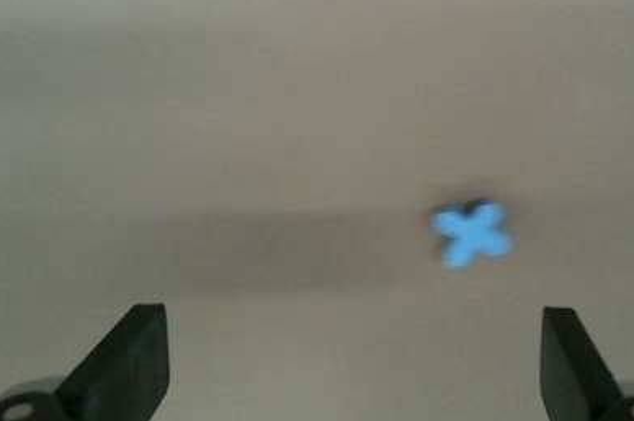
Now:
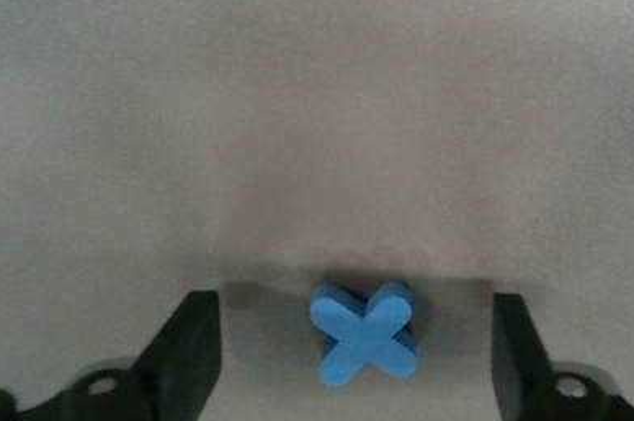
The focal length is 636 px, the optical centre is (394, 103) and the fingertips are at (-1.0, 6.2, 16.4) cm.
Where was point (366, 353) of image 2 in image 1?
[476, 243]
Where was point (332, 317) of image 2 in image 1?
[451, 223]
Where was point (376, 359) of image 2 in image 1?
[483, 246]
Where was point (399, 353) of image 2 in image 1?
[496, 239]
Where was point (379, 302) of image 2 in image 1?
[481, 209]
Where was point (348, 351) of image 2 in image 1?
[464, 243]
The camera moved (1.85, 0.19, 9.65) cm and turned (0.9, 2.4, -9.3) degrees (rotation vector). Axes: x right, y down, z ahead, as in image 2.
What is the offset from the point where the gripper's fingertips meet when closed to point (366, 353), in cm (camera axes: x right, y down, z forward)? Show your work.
In image 1: (476, 243)
Lens distortion: small
Without the rotation = (476, 243) rotated by (-0.9, -2.4, 9.3) degrees = (425, 262)
Parallax in y = 262 - 353 = -91 px
Pixels from centre = 262 - 103 = 159 px
Depth = (focal length * move down - pixels from centre * move ahead) / parallax = (636 * 0.19 - 159 * 9.65) / (-91) = (120.84 - 1534.35) / (-91) = -1413.51 / (-91) = 15.5 cm
Right of the camera = (x - centre x) * depth / focal length = (366 - 394) * 15.5 / 636 = -0.7 cm
Down from the camera = (y - centre y) * depth / focal length = (353 - 103) * 15.5 / 636 = 6.1 cm
Offset = (right, down, depth) - fingertips = (-0.7, 6.1, 15.5) - (-1.0, 6.2, 16.4) = (0.3, -0.1, -0.9) cm
Between the fingers? yes
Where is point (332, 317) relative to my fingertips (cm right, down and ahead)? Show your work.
In image 1: (451, 223)
Lens distortion: small
Without the rotation = (451, 223) rotated by (-0.9, -2.4, 9.3) degrees = (404, 239)
Parallax in y = 239 - 317 = -78 px
Pixels from centre = 239 - 103 = 136 px
Depth = (focal length * move down - pixels from centre * move ahead) / parallax = (636 * 0.19 - 136 * 9.65) / (-78) = (120.84 - 1312.4) / (-78) = -1191.56 / (-78) = 15.3 cm
Right of the camera = (x - centre x) * depth / focal length = (332 - 394) * 15.3 / 636 = -1.5 cm
Down from the camera = (y - centre y) * depth / focal length = (317 - 103) * 15.3 / 636 = 5.1 cm
Offset = (right, down, depth) - fingertips = (-1.5, 5.1, 15.3) - (-1.0, 6.2, 16.4) = (-0.5, -1.1, -1.1) cm
Between the fingers? maybe
